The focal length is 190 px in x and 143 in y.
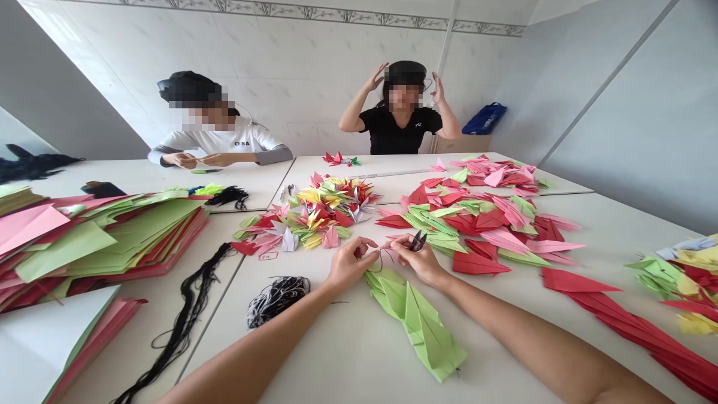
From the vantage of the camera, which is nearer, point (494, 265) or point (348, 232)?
point (494, 265)

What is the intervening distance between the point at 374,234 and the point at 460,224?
0.749 ft

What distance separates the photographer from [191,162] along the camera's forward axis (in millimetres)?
805

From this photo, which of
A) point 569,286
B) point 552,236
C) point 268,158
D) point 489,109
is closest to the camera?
point 569,286

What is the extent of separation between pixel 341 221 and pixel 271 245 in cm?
18.1

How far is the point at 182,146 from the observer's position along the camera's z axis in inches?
40.85

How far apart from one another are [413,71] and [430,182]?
60.2 centimetres

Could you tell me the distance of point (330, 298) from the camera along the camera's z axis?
1.041ft

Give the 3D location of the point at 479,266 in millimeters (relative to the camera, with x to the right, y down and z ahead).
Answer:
(252, 179, 380)

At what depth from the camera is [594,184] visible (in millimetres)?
1169

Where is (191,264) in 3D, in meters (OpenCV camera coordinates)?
(-0.361, 0.181, 0.441)

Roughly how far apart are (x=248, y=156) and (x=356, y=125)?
0.56 metres

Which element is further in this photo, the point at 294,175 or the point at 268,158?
the point at 268,158

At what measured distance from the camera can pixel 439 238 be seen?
459 millimetres

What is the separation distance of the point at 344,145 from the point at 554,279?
6.538 feet

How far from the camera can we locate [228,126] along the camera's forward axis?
2.927 feet

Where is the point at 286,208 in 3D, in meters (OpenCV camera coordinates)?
(-0.203, 0.023, 0.551)

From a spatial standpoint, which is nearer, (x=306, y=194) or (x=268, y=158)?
(x=306, y=194)

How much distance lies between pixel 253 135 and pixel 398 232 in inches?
39.30

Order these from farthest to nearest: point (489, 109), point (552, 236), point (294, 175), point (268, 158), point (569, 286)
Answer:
point (489, 109) > point (268, 158) > point (294, 175) > point (552, 236) > point (569, 286)

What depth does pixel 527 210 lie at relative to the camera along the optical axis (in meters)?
0.54

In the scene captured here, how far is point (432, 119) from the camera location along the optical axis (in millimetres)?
1081

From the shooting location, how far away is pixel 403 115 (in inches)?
40.89
